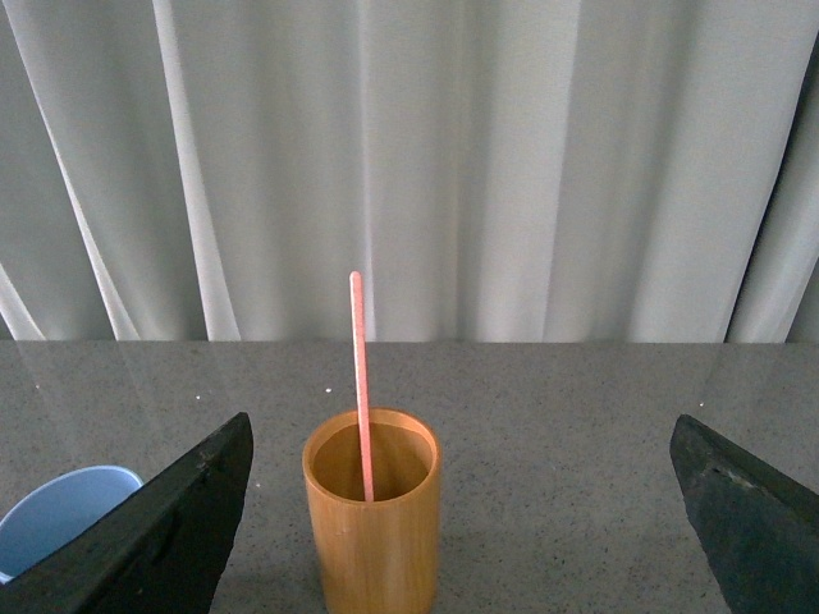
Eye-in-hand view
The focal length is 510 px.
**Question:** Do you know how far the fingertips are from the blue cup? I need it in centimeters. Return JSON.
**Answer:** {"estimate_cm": 33.1}

